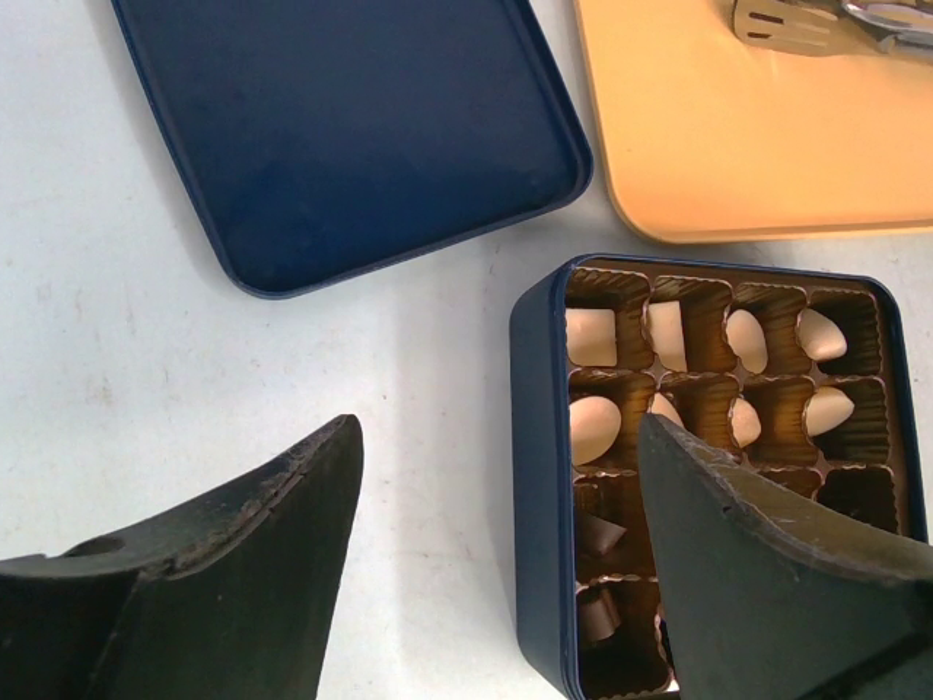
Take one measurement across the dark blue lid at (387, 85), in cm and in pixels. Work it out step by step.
Physical span ≈ 19.3 cm
Edges: (172, 160), (542, 33)
Span in pixels = √((542 - 172)² + (160 - 33)²) = 391 px
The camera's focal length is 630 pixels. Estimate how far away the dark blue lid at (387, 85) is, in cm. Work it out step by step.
Distance = focal length · physical span / span in pixels = 630 · 19.3 / 391 = 31.1 cm
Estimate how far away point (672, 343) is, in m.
0.305
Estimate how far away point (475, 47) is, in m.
0.321
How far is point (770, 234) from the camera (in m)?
0.354
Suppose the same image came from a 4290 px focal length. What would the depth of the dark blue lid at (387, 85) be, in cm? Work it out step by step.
Distance = focal length · physical span / span in pixels = 4290 · 19.3 / 391 = 211.8 cm
